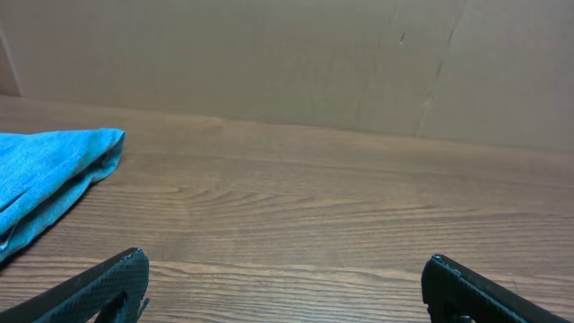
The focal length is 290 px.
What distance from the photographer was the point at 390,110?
63.3 centimetres

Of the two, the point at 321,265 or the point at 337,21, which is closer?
the point at 321,265

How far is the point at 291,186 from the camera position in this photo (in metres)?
0.43

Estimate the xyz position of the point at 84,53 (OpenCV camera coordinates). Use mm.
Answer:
(-371, -198, 524)

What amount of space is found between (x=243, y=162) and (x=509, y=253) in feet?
1.25

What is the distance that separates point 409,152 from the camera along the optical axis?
1.918ft

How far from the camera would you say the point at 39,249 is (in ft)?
0.90

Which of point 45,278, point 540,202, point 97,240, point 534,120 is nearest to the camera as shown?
point 45,278

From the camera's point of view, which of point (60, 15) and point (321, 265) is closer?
point (321, 265)

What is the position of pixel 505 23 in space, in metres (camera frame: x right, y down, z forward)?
(0.425, -0.272, 0.565)

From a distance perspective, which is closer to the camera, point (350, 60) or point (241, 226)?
point (241, 226)

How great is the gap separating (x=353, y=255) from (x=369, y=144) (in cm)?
31.5

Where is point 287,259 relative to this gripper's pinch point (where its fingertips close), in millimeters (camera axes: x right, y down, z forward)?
(0, 69, 213)

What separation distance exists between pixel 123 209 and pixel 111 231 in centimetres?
3.5

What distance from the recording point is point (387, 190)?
451mm

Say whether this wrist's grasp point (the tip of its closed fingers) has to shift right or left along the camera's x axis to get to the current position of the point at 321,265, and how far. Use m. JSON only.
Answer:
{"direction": "right", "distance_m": 0.036}

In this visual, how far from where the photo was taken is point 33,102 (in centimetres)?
54.7

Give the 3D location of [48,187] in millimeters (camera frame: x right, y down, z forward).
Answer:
(-235, 25, 282)

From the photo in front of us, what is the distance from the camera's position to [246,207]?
1.217 ft

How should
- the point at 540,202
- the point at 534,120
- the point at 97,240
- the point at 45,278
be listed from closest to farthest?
the point at 45,278, the point at 97,240, the point at 540,202, the point at 534,120

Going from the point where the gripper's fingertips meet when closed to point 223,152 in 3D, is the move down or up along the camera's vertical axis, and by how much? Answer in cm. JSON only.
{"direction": "up", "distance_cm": 5.1}

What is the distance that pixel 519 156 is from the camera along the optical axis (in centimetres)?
64.6

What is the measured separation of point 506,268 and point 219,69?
541mm

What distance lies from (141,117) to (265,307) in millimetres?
445

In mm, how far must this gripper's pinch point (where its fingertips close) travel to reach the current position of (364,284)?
231

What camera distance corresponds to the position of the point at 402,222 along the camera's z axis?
1.273 ft

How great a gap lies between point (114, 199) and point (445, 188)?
48.8 cm
